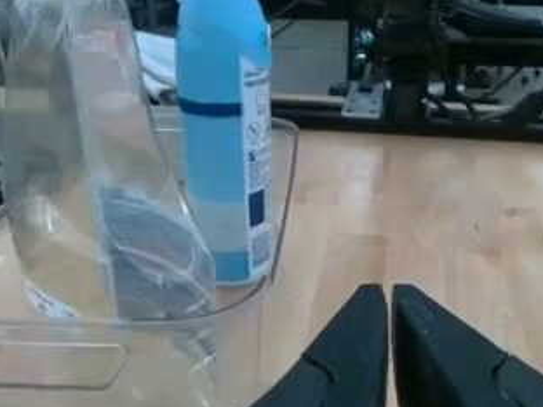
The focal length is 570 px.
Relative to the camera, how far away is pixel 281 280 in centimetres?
41.7

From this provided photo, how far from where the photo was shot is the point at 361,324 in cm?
8.5

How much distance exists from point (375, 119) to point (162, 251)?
547 mm

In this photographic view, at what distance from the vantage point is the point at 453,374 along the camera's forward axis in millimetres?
67

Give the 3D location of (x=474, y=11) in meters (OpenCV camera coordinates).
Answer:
(0.397, -0.376, 1.064)

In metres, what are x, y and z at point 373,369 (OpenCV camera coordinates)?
(0.013, 0.021, 0.070)

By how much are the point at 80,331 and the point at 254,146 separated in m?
0.186

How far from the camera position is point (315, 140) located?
2.304 feet

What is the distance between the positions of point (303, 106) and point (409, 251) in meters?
0.394

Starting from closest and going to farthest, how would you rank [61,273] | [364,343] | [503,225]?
[364,343] < [61,273] < [503,225]

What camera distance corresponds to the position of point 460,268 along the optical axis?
1.386 feet

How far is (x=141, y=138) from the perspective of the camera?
8.64 inches

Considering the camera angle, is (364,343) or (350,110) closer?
(364,343)

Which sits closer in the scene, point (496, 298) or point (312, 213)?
point (496, 298)

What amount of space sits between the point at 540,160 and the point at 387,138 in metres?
0.187

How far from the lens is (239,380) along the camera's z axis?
1.067 feet

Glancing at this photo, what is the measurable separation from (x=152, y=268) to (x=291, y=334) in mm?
158

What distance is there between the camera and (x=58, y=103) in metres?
0.208

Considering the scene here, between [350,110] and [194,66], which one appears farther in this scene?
[350,110]

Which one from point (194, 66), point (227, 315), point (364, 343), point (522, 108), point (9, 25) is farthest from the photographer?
point (522, 108)

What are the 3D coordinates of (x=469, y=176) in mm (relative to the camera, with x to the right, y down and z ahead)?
(215, -29, 592)

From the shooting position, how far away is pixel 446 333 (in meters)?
0.080

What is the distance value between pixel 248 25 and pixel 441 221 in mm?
260
